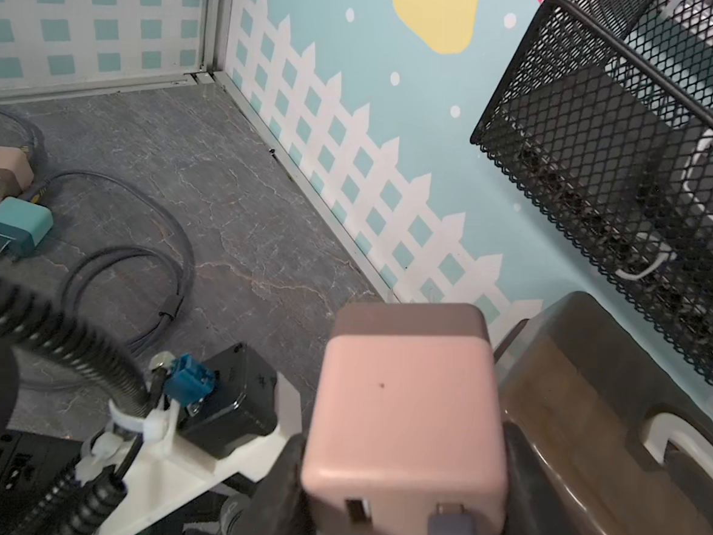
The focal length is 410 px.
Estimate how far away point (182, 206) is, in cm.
50.4
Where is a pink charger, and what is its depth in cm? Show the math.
Pixel: (405, 445)
Opposite edges: (312, 423), (500, 423)
Apparent span = 500 - 312 = 188 px
Physical span ≈ 3.9 cm
Depth = focal length · physical span / apparent span = 410 · 3.9 / 188 = 8.5 cm
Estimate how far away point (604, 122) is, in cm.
17.8
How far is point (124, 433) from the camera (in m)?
0.150
